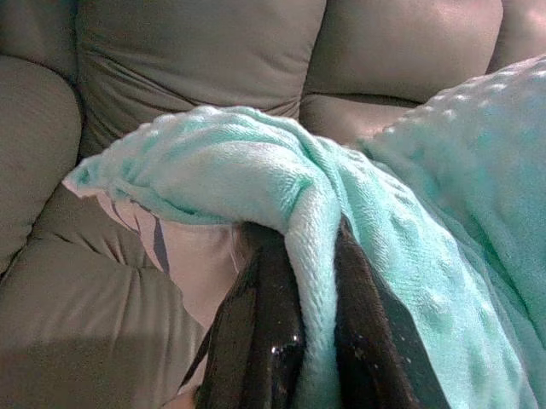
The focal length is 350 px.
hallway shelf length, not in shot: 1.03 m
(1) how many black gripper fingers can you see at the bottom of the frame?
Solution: Two fingers
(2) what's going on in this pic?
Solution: A black gripper is holding a fold of a soft teal blanket over a grey couch, with a pale striped fabric underneath.
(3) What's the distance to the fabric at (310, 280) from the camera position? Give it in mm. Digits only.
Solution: 63
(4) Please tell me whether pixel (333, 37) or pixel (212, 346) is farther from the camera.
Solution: pixel (333, 37)
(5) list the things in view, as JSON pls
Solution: ["teal blanket", "pale fabric with dark stripes", "grey couch", "black gripper"]
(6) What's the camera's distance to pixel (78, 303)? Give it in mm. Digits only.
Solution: 476
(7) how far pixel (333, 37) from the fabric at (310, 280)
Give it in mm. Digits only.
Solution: 948
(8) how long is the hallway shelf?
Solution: The hallway shelf is 1.03 m long.
